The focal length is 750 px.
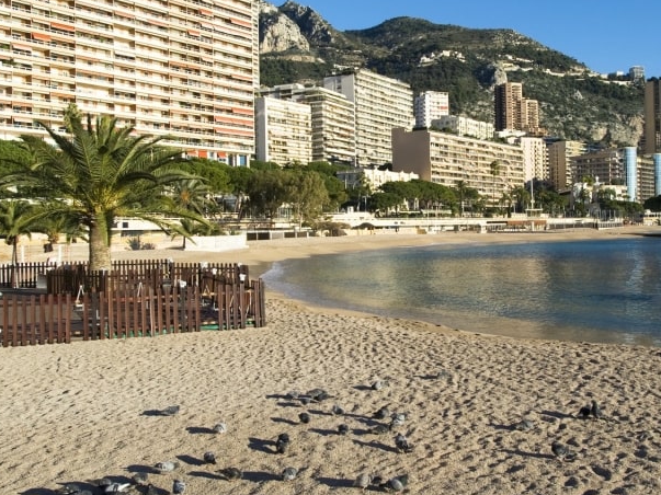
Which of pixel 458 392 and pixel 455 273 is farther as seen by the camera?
pixel 455 273

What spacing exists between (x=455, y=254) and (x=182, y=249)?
82.8ft

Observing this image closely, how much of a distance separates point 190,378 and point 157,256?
3397 cm

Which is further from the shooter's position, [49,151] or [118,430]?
[49,151]

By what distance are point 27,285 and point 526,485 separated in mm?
22259

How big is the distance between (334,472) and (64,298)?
9849 millimetres

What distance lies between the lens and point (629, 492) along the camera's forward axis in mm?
6678

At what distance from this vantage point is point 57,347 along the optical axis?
14.6 m

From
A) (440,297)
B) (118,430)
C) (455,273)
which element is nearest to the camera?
(118,430)

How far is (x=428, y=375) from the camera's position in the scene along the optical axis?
39.4 feet

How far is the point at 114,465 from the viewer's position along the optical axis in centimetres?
771

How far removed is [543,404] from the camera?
390 inches

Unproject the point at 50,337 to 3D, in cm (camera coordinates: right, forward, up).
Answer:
(-536, 1504, -173)

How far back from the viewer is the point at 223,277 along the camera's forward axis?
1968cm

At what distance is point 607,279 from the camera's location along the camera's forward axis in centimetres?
3685

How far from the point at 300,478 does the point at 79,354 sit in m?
7.83

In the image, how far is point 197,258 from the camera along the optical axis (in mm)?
44533

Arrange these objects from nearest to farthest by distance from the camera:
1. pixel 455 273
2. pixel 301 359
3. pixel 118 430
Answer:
pixel 118 430 < pixel 301 359 < pixel 455 273

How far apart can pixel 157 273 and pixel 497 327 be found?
9551 mm

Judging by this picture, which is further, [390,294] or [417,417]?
[390,294]

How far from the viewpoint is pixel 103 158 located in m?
20.2

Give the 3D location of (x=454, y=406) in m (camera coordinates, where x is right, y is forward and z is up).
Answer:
(1.64, 9.88, -2.09)

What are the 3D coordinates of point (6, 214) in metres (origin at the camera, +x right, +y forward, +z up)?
(-13.39, 32.22, 1.42)
